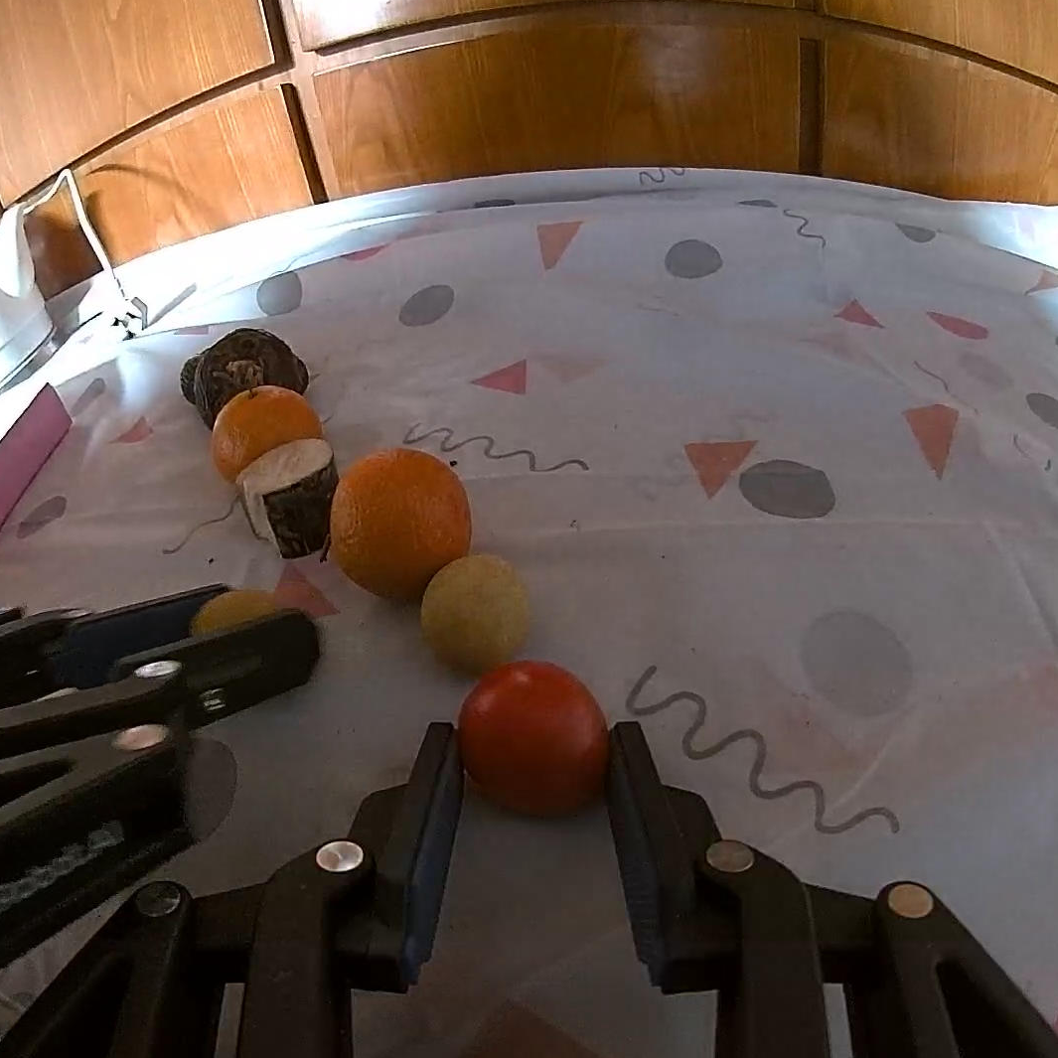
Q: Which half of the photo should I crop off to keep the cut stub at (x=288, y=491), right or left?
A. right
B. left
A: A. right
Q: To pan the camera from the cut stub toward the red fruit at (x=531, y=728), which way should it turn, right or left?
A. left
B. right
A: B. right
